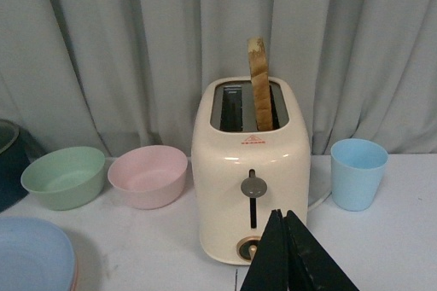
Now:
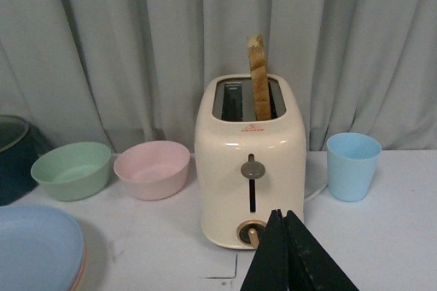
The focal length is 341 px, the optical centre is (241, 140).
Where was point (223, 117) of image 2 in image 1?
[222, 125]
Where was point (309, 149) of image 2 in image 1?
[312, 155]
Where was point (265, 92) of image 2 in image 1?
[267, 100]
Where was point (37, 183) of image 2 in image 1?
[28, 192]
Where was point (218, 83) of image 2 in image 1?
[216, 87]
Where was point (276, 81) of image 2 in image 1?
[278, 85]
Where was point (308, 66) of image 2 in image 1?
[312, 69]
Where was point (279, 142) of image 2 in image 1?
[282, 155]
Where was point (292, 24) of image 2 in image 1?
[295, 24]
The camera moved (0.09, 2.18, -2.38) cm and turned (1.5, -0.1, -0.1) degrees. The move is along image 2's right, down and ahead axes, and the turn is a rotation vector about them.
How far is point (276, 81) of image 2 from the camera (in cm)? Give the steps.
In image 1: (278, 85)
Lens distortion: small
Corrected for the turn = (278, 85) rotated by (-1.5, 0.1, 0.1) degrees = (279, 94)
Parallax in y = 94 − 81 = 13 px
Pixels from centre = 94 − 140 = -46 px
Depth = (focal length × move down − pixels from centre × move ahead) ÷ parallax = (341 × 2.18 − (-46) × (-2.38)) ÷ 13 = (743.38 − 109.48) ÷ 13 = 633.9 ÷ 13 = 48.8 cm
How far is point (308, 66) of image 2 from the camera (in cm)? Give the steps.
In image 1: (312, 69)
Lens distortion: small
Corrected for the turn = (312, 69) rotated by (-1.5, 0.1, 0.1) degrees = (312, 78)
Parallax in y = 78 − 66 = 12 px
Pixels from centre = 78 − 140 = -62 px
Depth = (focal length × move down − pixels from centre × move ahead) ÷ parallax = (341 × 2.18 − (-62) × (-2.38)) ÷ 12 = (743.38 − 147.56) ÷ 12 = 595.82 ÷ 12 = 49.7 cm
